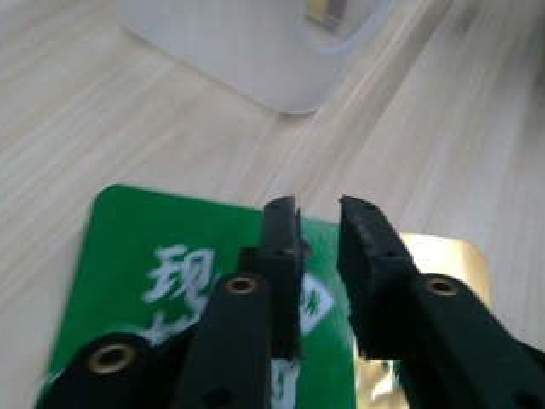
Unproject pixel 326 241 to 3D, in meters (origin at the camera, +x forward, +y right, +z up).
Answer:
(0.153, 0.022, -0.015)

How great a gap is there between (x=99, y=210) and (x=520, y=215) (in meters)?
0.196

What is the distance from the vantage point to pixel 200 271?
0.142 meters

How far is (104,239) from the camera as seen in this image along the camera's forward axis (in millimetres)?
149

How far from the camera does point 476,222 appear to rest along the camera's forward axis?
17.4 centimetres

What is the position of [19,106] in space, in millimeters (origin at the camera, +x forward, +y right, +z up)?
(180, -121, 47)

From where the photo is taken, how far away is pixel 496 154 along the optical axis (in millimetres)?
196

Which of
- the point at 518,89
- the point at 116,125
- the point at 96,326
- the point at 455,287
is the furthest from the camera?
the point at 518,89

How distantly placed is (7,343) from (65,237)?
1.63 inches

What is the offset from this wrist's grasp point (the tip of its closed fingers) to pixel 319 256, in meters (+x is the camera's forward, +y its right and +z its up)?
(0.033, 0.005, -0.013)

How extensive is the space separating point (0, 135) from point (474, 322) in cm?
20.0

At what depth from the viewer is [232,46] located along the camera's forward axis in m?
0.166

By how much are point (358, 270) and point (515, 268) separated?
12.2 centimetres

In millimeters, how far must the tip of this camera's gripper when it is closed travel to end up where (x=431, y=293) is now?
49

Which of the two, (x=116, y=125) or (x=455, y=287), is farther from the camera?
(x=116, y=125)

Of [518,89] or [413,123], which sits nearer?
[413,123]

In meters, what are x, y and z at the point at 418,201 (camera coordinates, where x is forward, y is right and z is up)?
(0.177, 0.071, 0.001)

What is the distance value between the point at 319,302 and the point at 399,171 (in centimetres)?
8.4

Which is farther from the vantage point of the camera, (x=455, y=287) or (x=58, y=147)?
(x=58, y=147)

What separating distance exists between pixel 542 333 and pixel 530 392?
0.137m

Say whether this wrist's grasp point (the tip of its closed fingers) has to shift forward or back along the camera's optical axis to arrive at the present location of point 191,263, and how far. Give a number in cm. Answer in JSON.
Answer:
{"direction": "forward", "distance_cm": 3.2}

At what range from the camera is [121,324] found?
130 millimetres

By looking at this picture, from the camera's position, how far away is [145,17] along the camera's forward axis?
0.612ft

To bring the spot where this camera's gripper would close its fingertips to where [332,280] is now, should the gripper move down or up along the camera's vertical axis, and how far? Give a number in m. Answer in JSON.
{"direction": "down", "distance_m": 0.021}

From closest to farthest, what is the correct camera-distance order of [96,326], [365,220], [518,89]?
[365,220], [96,326], [518,89]

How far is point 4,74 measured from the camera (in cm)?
18.9

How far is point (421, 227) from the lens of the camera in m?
0.170
